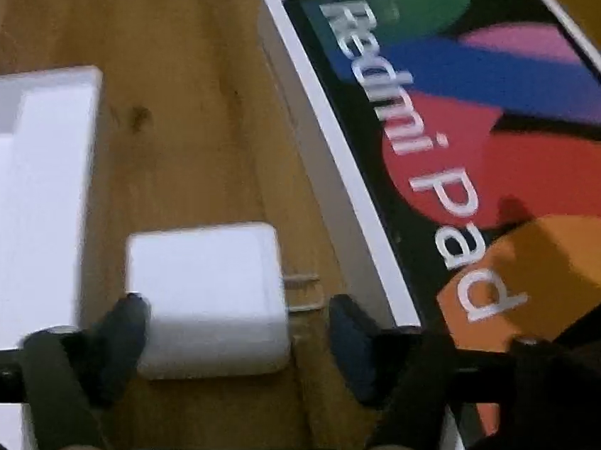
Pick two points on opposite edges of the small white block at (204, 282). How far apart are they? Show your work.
Physical size ≈ 5.3 cm
Edges: (199, 227), (214, 375)
Size in pixels = √((214 − 199)² + (375 − 227)²) = 149 px
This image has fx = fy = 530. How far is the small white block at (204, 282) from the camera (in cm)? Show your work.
Distance = focal length × physical size / size in pixels = 530 × 5.3 / 149 = 18.9 cm
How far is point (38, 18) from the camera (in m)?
0.310
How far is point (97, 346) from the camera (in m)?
0.107
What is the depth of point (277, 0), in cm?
24.8
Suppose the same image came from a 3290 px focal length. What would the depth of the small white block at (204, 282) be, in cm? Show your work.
Distance = focal length × physical size / size in pixels = 3290 × 5.3 / 149 = 117.0 cm
